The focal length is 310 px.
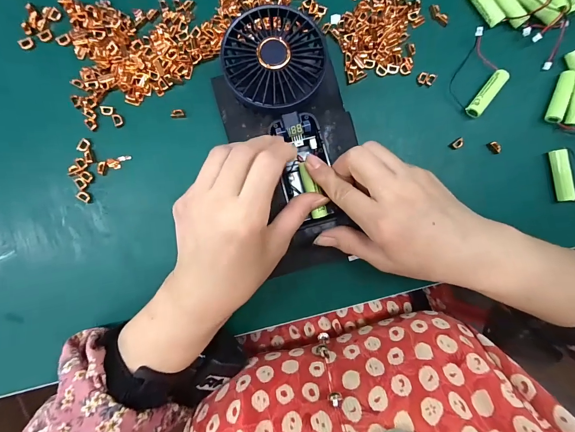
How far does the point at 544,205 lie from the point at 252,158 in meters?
0.301

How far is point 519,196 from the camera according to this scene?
30.5 centimetres

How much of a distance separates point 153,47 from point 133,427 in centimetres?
31.4

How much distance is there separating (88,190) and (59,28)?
161mm

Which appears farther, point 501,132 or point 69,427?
point 501,132

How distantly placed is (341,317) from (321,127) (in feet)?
0.628

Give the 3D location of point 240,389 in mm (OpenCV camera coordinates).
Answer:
(-35, 130, 241)

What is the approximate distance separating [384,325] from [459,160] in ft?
0.584

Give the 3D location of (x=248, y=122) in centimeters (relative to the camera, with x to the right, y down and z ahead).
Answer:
(-3.6, -8.8, 28.4)

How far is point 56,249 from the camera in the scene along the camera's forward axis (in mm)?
294

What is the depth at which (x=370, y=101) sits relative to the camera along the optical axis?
0.973ft

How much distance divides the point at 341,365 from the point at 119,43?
348mm

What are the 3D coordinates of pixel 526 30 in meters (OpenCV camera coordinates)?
(0.237, -0.184, 0.290)

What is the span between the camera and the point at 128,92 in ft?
0.944

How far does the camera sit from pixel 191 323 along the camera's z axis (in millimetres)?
216

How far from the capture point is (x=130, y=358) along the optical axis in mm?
224

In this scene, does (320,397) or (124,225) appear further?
(124,225)

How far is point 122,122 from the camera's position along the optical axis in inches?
11.43

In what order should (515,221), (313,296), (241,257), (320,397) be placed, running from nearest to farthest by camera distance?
1. (241,257)
2. (320,397)
3. (313,296)
4. (515,221)

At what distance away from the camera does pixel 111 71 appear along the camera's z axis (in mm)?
288

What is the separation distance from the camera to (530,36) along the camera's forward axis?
292mm

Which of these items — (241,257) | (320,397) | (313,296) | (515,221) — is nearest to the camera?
(241,257)

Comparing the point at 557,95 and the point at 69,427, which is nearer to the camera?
the point at 69,427
